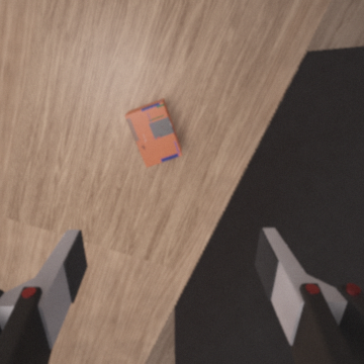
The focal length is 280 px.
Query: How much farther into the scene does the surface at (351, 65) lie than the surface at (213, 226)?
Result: 35.7 centimeters
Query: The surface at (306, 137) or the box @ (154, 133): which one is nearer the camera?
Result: The box @ (154, 133)
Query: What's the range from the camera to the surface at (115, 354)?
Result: 66.3 centimeters
